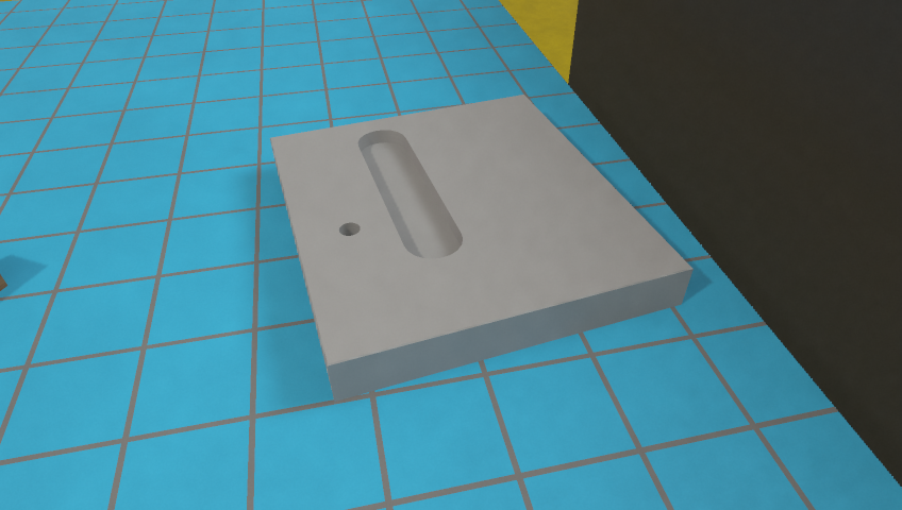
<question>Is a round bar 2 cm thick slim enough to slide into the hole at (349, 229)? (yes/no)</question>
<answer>no</answer>
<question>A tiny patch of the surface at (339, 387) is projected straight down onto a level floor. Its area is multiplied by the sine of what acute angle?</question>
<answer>0°</answer>
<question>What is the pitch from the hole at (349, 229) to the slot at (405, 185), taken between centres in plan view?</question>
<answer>4 cm</answer>
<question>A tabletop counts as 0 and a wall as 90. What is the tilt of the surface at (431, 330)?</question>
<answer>2°</answer>
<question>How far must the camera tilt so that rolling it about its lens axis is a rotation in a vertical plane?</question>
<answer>41°</answer>
